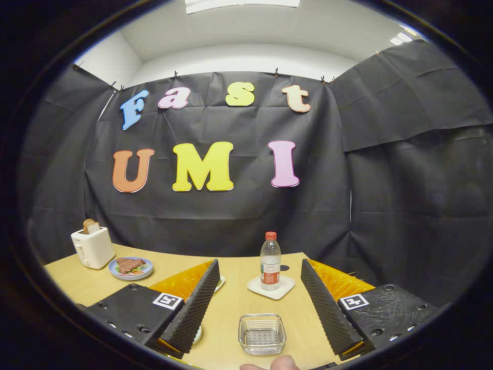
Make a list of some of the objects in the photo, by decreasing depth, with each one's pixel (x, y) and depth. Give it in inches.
1. colorful foam letter: [294, 93], 39.2 in
2. colorful foam letter: [285, 177], 38.1 in
3. colorful foam letter: [240, 93], 35.9 in
4. colorful foam letter: [215, 163], 34.9 in
5. colorful foam letter: [176, 98], 31.4 in
6. white square plate: [286, 283], 18.1 in
7. plastic bottle: [270, 252], 16.8 in

